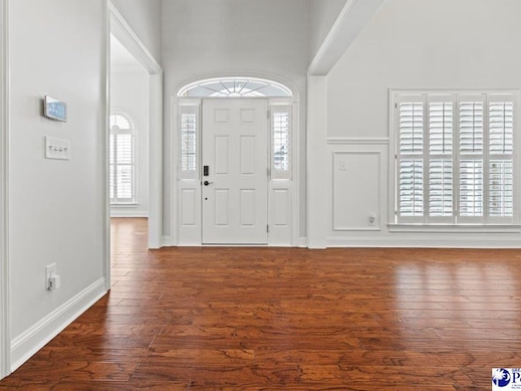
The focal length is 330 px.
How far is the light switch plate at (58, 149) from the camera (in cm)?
211.3
